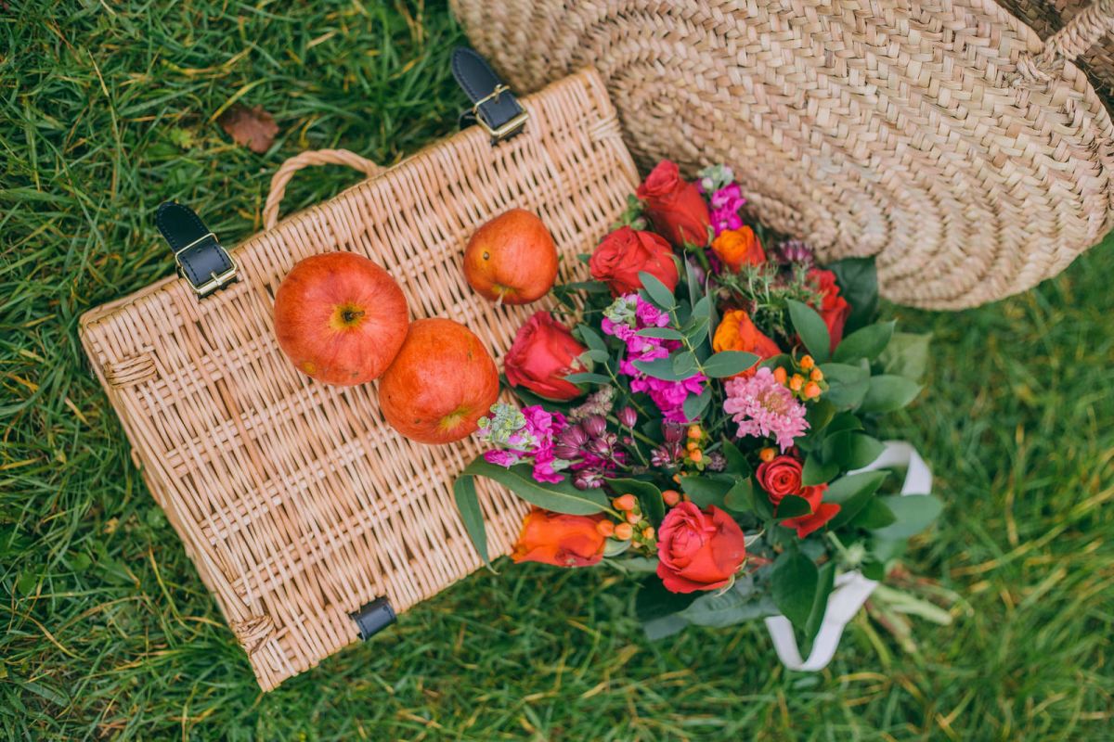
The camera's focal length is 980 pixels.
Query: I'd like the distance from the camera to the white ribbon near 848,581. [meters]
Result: Somewhere near 0.670 meters.
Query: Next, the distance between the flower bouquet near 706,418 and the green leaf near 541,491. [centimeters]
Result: It's about 11.0 centimeters.
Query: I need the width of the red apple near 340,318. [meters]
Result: It's about 0.074 meters across.
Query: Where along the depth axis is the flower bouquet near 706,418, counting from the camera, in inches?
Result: 23.1 inches, roughly.
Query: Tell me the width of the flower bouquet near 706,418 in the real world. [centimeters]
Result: Best guess: 27.3 centimeters.
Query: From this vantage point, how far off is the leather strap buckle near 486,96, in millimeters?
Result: I'd say 612 millimeters.
